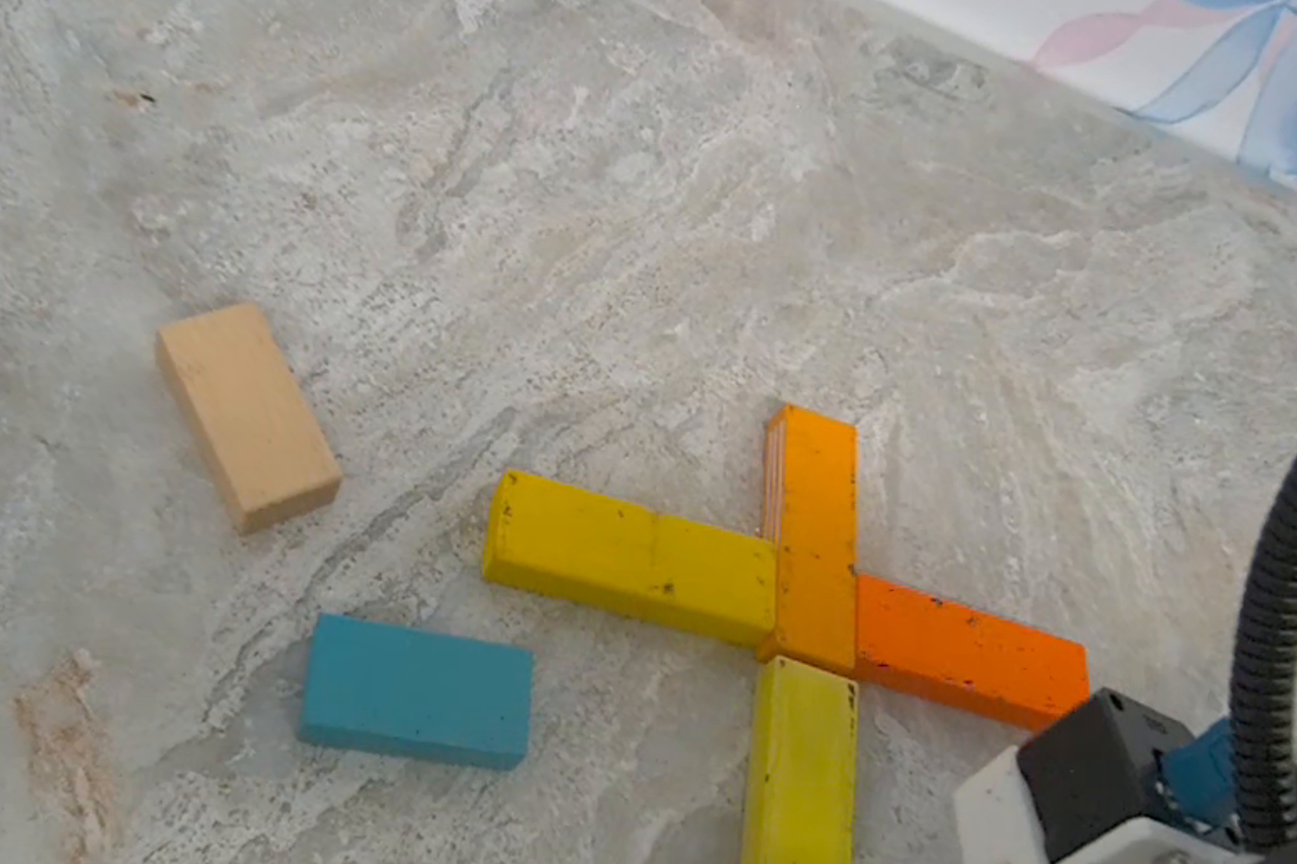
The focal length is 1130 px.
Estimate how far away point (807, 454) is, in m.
0.375
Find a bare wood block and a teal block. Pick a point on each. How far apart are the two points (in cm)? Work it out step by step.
Bare wood block: pixel (225, 370), depth ≈ 31.3 cm
Teal block: pixel (414, 692), depth ≈ 29.2 cm
Gap across the image ≈ 9.8 cm
Depth gap = 31.3 - 29.2 = 2.1 cm
Straight-line distance = √(gap across the image² + depth gap²) = √(9.8² + 2.1²) = 10.0 cm
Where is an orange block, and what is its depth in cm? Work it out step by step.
Location: (805, 441)
Opposite edges: (806, 662), (814, 413)
Span in pixels = √((814 - 806)² + (662 - 413)²) = 249 px
Real span ≈ 8.3 cm
Distance from the camera = focal length · real span / span in pixels = 1130 · 8.3 / 249 = 37.7 cm
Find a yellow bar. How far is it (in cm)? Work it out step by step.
Location: (581, 545)
Opposite edges: (491, 523), (774, 595)
Span in pixels = √((774 - 491)² + (595 - 523)²) = 292 px
Real span ≈ 9.0 cm
Distance from the camera = focal length · real span / span in pixels = 1130 · 9.0 / 292 = 34.8 cm
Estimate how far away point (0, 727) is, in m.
0.268
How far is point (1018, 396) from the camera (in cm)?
44.4
